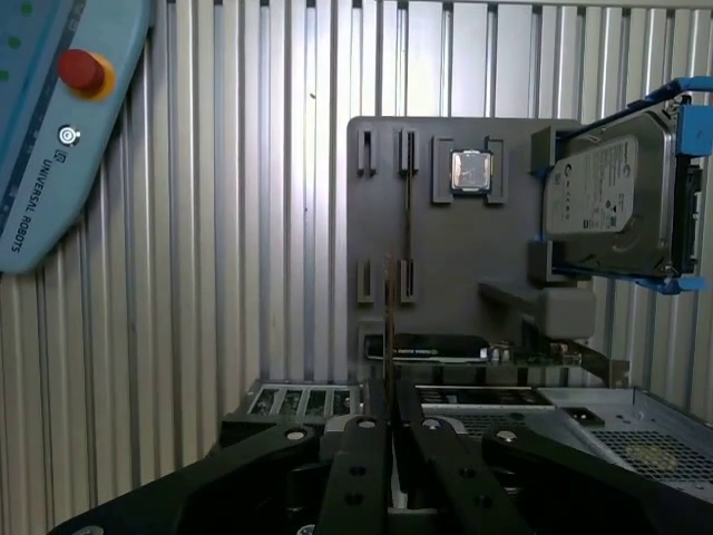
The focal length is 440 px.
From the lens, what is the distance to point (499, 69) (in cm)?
38.4

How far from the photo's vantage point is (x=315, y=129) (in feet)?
1.262

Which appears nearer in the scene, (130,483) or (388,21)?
(388,21)

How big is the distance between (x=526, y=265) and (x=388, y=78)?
20.4 centimetres

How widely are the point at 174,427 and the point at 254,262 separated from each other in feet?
0.557

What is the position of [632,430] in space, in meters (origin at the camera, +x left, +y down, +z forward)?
(-0.218, 0.125, 0.345)

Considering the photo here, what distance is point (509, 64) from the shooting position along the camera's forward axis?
1.261ft

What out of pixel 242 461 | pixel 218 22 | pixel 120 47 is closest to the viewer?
pixel 242 461

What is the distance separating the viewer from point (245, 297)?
39.4 cm

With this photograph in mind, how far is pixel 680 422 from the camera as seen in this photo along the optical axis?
13.55 inches

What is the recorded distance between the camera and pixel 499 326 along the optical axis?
1.295 ft

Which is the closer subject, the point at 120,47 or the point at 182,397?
the point at 120,47

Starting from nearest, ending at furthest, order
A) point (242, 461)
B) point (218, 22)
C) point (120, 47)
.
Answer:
point (242, 461) < point (120, 47) < point (218, 22)

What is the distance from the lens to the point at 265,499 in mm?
99

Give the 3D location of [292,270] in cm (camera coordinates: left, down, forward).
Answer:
(5.8, -0.2, 39.4)

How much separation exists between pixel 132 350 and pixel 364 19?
360mm

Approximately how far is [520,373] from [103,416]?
0.385 m

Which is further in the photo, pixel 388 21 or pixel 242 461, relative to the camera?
pixel 388 21

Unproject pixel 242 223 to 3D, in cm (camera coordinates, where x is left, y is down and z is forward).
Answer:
(10.2, -4.4, 38.9)

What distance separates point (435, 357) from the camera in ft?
1.055

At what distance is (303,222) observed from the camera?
15.38 inches

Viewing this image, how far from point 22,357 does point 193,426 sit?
16.5 centimetres

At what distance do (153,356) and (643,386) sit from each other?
45.6 centimetres
